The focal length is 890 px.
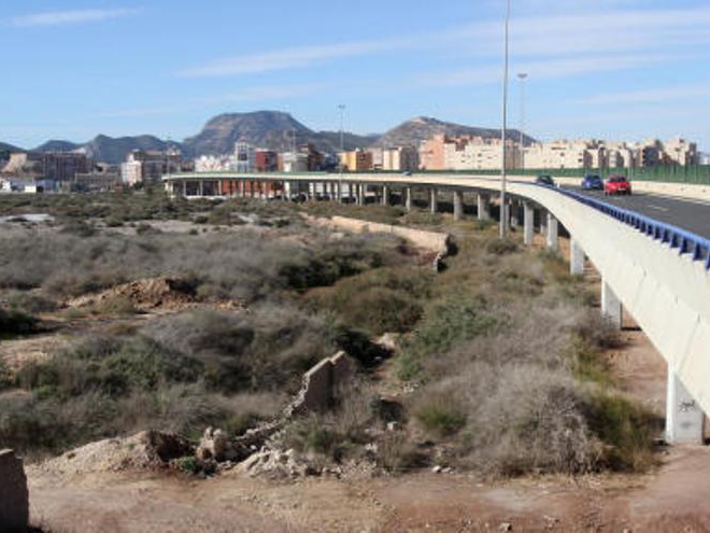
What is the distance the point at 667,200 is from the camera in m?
40.7

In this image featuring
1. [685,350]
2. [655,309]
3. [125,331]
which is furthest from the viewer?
[125,331]

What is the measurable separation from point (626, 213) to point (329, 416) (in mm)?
7904

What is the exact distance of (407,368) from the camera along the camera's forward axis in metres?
22.4

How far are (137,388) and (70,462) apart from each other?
4044mm

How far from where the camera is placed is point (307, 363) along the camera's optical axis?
2344cm

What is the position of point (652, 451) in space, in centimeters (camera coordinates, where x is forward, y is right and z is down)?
(1560, 532, 331)

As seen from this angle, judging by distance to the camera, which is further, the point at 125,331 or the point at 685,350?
the point at 125,331

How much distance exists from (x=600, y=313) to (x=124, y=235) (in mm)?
44918

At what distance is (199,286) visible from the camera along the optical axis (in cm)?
3746

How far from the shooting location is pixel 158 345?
22.7 meters

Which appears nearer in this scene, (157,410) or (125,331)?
(157,410)

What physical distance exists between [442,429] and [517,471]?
8.62ft

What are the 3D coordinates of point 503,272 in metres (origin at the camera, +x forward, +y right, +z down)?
(38.61, 6.54, 0.28)

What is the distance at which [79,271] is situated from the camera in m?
41.2

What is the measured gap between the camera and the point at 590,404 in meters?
16.0

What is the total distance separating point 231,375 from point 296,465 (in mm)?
7185

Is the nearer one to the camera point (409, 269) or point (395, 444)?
point (395, 444)

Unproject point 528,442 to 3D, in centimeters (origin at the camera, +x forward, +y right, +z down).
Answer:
(1500, 297, 300)

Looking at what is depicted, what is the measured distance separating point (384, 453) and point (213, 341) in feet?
31.9

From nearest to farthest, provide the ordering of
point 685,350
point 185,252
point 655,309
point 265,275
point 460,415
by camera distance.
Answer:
point 685,350
point 655,309
point 460,415
point 265,275
point 185,252

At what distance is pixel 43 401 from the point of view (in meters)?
18.4

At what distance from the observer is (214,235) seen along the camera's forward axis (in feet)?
206
